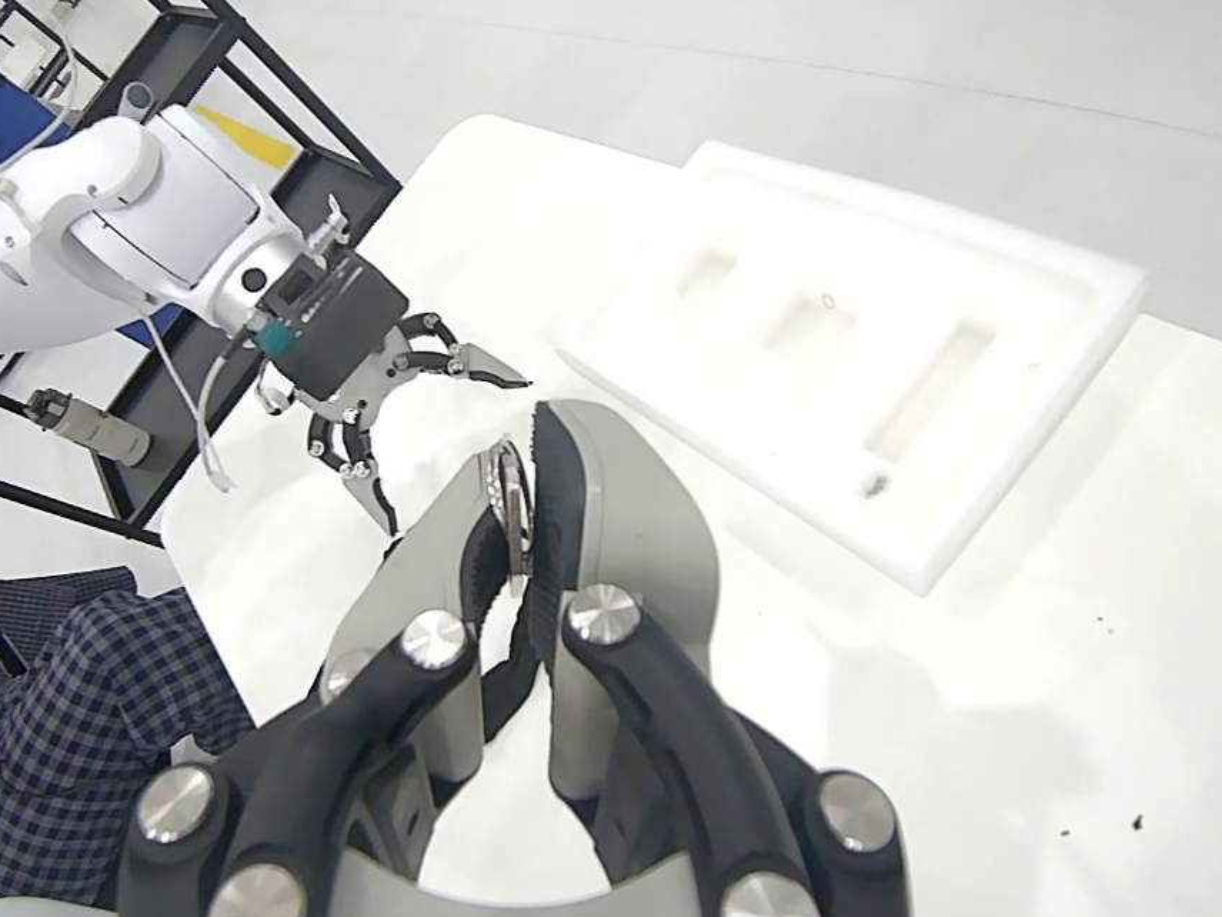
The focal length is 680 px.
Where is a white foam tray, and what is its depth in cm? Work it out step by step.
Location: (877, 354)
Endpoints: (747, 481), (930, 200)
Apparent span = √((930 − 747)² + (481 − 200)²) = 335 px
Real span ≈ 21.1 cm
Depth = focal length × real span ÷ apparent span = 680 × 21.1 ÷ 335 = 42.8 cm
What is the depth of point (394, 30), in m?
2.266
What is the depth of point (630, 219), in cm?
58.3
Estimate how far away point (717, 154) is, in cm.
50.8
